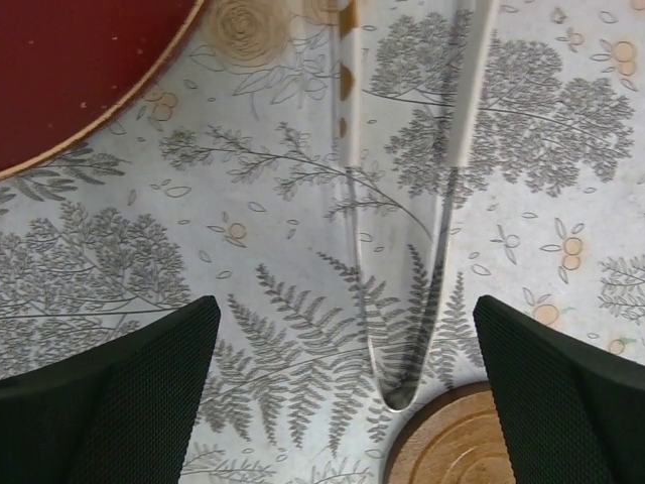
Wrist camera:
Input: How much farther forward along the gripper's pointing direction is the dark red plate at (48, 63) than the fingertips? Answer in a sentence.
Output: Measured along the approach axis, the fingertips are short of the dark red plate at (48, 63) by 97 millimetres.
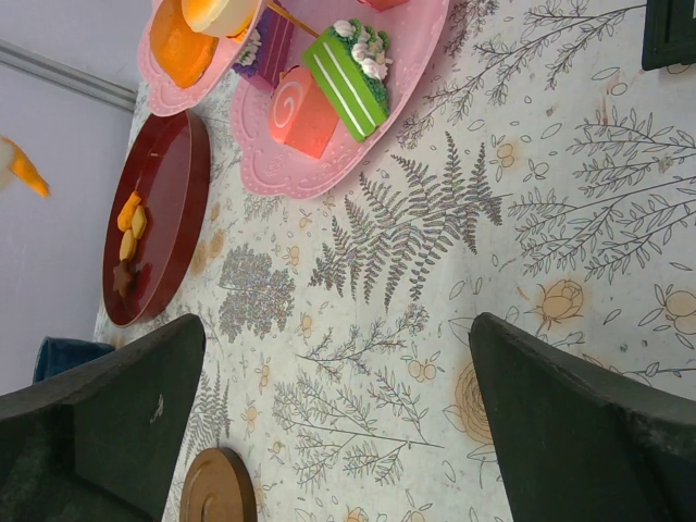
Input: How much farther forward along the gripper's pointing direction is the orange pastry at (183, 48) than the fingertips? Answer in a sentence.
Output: Measured along the approach axis, the fingertips are short of the orange pastry at (183, 48) by 219 millimetres.
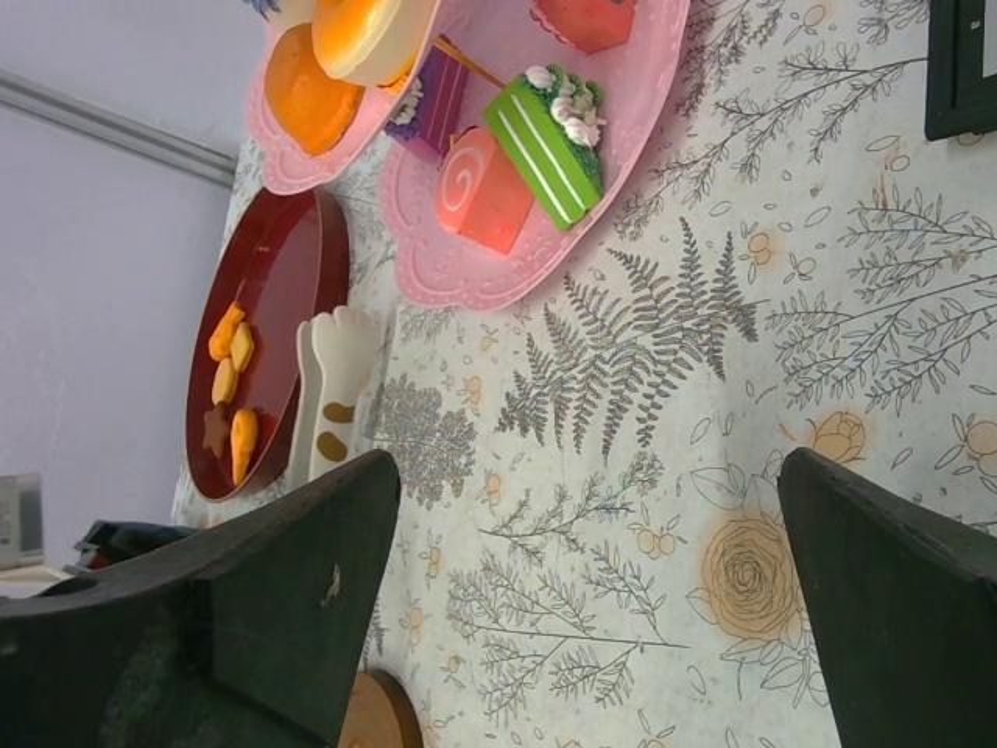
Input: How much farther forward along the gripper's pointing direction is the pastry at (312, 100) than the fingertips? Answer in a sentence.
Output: Measured along the approach axis, the fingertips are short of the pastry at (312, 100) by 212 millimetres.
